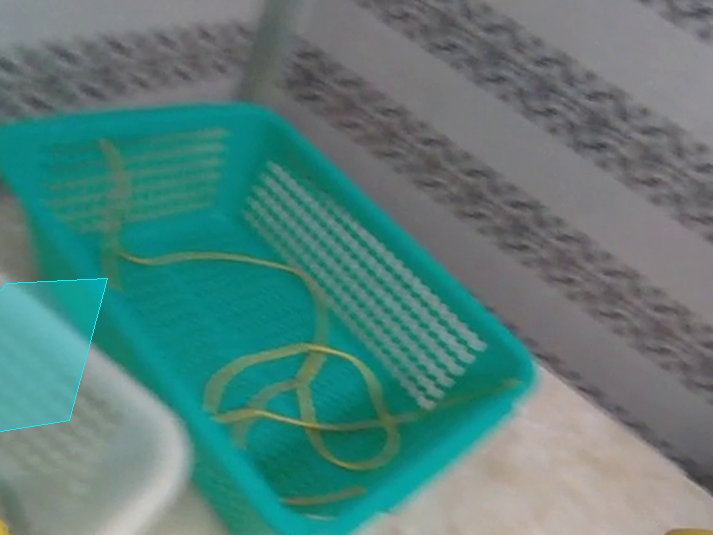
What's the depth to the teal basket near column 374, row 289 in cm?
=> The teal basket near column 374, row 289 is at a depth of 54.6 centimetres.
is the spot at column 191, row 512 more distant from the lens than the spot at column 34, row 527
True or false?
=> true
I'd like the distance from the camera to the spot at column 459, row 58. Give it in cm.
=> From where the picture was taken, the spot at column 459, row 58 is about 68.3 centimetres away.
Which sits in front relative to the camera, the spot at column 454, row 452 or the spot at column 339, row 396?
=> Measured from the camera, the closer of the spot at column 454, row 452 and the spot at column 339, row 396 is the spot at column 454, row 452.
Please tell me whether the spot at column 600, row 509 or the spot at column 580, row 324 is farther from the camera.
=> Of the spot at column 600, row 509 and the spot at column 580, row 324, the more distant from the viewpoint is the spot at column 580, row 324.
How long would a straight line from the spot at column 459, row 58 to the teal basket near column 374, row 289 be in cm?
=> The vector from the spot at column 459, row 58 to the teal basket near column 374, row 289 has a length of 28.2 centimetres.
